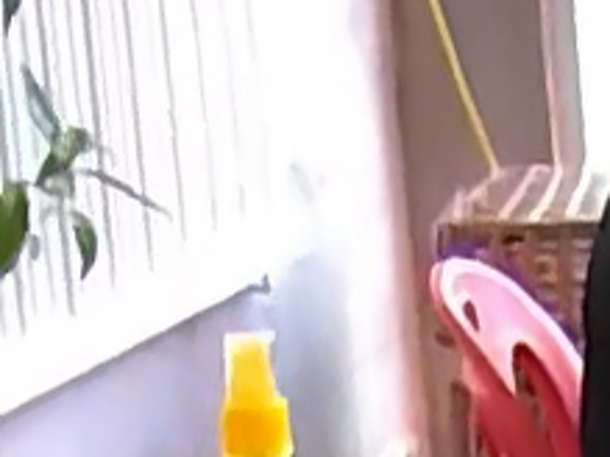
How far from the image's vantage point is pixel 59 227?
113.2cm

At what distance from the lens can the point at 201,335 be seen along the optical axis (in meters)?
1.463

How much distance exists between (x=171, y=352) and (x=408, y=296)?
0.406 m

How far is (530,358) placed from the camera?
1.233 metres

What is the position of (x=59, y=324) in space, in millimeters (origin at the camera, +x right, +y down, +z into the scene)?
(-176, 69, 1202)

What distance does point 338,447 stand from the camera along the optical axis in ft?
6.622

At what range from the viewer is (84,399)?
155.1 cm

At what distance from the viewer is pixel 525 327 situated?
1.189 m

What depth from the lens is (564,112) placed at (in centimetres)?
161.7

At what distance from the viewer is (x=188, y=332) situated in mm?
1466

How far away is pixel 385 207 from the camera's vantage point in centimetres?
164.3

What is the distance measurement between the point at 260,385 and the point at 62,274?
575mm

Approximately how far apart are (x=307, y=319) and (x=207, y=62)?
396mm

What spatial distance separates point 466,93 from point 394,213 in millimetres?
137

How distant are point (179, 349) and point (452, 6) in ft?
1.277

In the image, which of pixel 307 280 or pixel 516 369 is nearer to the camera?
pixel 516 369

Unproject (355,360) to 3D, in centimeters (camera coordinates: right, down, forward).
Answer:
(5.5, 14.6, 187.6)

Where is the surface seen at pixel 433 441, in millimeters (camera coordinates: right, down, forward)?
(158, 265, 2117)

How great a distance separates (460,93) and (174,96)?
276 millimetres
